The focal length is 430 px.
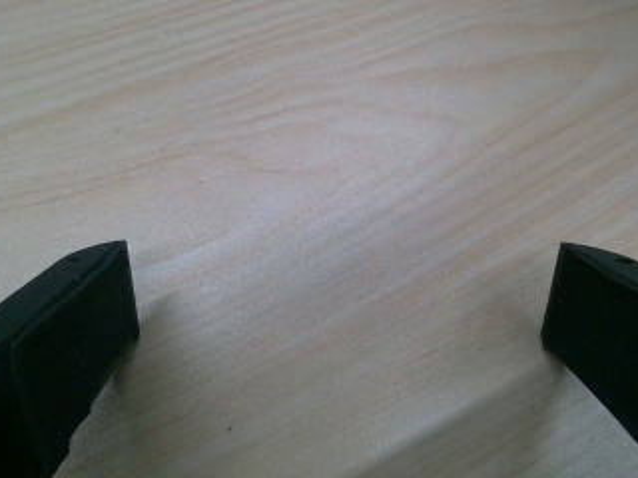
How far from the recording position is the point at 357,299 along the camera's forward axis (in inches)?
4.31

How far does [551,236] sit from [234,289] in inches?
3.46

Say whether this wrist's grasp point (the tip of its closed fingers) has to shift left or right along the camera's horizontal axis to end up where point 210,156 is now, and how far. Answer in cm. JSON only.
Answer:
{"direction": "left", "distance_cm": 3.7}

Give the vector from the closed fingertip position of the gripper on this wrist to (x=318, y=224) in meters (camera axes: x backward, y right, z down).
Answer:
(-0.003, -0.006, -0.012)

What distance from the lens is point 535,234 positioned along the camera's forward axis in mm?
122

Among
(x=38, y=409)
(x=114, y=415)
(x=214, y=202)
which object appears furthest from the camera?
(x=214, y=202)

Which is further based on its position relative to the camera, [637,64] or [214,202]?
[637,64]

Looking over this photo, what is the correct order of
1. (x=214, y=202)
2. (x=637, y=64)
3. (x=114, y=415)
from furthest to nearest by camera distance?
(x=637, y=64), (x=214, y=202), (x=114, y=415)

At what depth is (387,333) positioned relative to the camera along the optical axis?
0.107 metres

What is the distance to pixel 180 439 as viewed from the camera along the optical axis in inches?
3.68

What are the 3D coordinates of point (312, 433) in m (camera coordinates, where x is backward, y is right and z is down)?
(-0.096, -0.002, 0.043)

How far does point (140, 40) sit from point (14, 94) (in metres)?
0.042

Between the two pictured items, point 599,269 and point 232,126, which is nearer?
point 599,269

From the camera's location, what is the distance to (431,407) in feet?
0.329

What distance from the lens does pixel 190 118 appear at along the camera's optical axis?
0.128 m

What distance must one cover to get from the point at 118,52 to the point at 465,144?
114 millimetres

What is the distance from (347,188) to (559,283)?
0.058 metres

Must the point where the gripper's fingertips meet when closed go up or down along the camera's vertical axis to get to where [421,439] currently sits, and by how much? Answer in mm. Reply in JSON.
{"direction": "down", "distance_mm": 37}

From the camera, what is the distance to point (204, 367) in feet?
0.328

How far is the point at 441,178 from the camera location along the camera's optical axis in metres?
0.127

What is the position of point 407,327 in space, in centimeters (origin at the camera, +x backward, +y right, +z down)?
(-10.8, 2.2, 2.2)

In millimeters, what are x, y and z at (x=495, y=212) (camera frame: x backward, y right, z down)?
(-123, 50, -8)

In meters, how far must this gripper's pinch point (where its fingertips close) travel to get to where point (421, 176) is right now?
0.037

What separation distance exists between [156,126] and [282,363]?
0.256ft

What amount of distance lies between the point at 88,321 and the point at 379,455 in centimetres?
6.7

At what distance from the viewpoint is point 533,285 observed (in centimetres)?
11.5

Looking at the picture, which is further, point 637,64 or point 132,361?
point 637,64
